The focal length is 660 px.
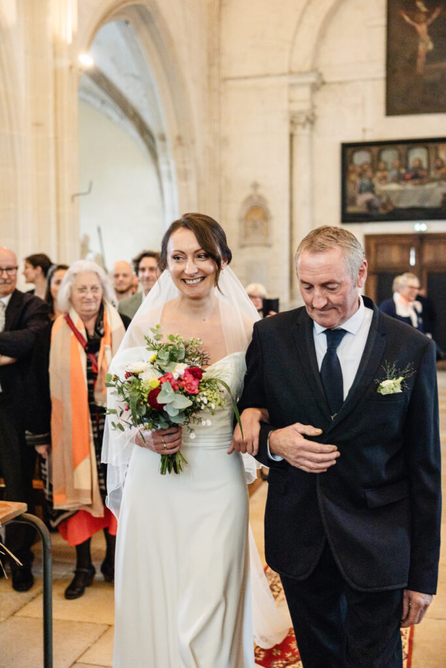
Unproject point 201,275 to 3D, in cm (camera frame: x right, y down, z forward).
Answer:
(-8, -23, 260)

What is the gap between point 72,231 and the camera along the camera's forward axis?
26.7 feet

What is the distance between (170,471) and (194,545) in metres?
0.29

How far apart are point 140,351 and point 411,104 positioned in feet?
43.3

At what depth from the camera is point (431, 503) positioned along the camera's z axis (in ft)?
6.77

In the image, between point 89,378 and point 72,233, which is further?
point 72,233

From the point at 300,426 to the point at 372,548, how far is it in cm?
44

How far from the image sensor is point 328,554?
2156mm

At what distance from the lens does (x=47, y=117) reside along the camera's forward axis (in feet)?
24.8

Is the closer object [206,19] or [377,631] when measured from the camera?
[377,631]

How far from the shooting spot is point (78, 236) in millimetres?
8391

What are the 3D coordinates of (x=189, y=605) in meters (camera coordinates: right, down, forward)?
(-0.13, 1.01, 2.46)

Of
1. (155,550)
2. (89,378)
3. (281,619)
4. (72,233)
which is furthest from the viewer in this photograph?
(72,233)

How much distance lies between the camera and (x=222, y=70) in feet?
48.1

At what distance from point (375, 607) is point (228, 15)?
14735 millimetres

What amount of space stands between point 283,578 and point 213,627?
1.23ft

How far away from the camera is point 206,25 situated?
47.0 ft

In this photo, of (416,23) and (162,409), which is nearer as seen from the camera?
(162,409)

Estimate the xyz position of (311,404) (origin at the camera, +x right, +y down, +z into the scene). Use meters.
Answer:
(0.28, 0.23, 2.13)

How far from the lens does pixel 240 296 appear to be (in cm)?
299

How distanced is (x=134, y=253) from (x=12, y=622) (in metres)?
15.1

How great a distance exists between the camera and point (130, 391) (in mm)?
2342

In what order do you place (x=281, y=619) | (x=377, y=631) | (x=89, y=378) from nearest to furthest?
(x=377, y=631)
(x=281, y=619)
(x=89, y=378)
